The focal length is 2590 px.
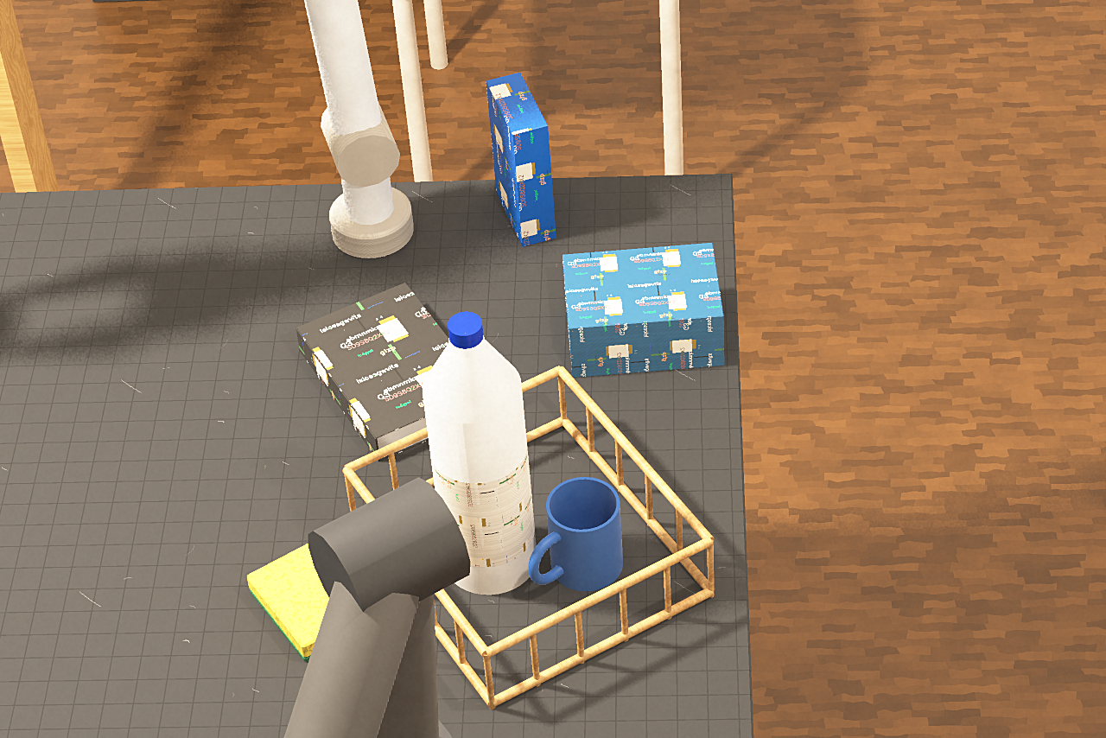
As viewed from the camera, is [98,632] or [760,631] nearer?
[98,632]

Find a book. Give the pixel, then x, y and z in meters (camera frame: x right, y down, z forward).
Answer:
[377,363], at (-0.177, -0.006, 2.601)

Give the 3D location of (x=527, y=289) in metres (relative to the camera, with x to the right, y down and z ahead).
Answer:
(-0.027, -0.084, 2.716)

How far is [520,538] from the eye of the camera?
2.389 meters

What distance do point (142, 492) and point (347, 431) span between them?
0.211 meters

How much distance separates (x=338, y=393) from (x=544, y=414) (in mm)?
208

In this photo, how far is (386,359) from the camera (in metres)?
2.604

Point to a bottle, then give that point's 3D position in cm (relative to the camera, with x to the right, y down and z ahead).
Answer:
(481, 455), at (-6.3, 7.7, 228.9)

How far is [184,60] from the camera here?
429.9 cm

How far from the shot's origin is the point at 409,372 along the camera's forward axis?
8.498 feet

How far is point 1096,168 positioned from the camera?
13.065ft

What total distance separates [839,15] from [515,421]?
7.076 feet

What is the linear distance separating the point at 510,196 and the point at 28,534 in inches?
24.65

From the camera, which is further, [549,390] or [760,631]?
[760,631]

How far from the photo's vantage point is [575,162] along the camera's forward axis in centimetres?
406.0

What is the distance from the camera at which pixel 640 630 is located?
2.375 m

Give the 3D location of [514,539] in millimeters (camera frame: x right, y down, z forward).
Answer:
(-35, 157, 2382)

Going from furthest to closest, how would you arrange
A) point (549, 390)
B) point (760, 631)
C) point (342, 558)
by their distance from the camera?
point (760, 631) → point (549, 390) → point (342, 558)

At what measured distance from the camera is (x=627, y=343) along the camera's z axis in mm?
2589
